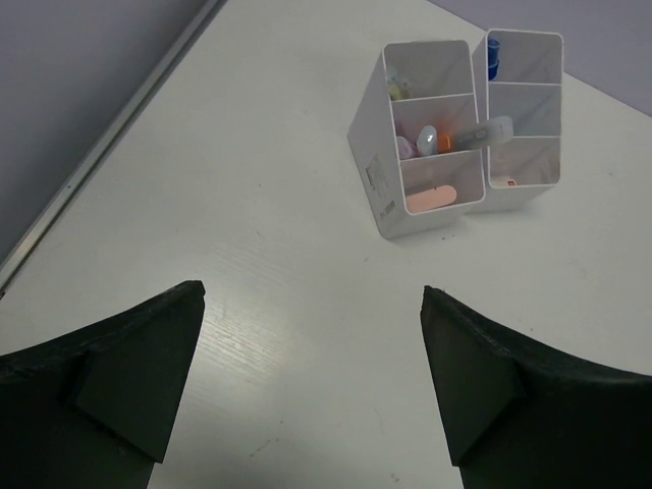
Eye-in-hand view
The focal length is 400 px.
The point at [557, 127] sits 43cm from the camera.
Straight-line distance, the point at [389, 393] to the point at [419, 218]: 18cm.
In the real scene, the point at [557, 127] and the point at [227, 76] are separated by 38cm, point to point.
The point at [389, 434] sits 38cm from the camera.
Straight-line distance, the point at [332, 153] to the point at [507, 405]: 42cm.
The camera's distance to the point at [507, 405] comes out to 8cm.
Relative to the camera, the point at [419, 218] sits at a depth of 40cm.
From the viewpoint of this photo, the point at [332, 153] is 47cm away.
